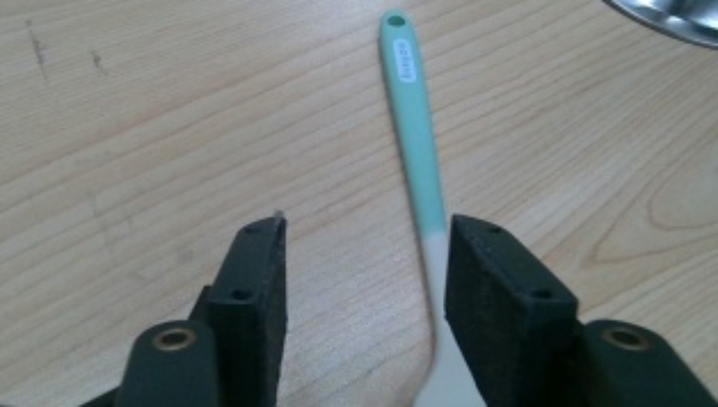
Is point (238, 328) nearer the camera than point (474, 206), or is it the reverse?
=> point (238, 328)
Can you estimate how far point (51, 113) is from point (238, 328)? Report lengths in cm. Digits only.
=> 15.7
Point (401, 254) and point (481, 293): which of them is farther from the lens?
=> point (401, 254)
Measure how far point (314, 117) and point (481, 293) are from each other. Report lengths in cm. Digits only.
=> 11.9
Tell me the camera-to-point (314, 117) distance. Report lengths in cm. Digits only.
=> 18.9
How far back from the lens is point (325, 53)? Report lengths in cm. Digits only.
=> 20.7
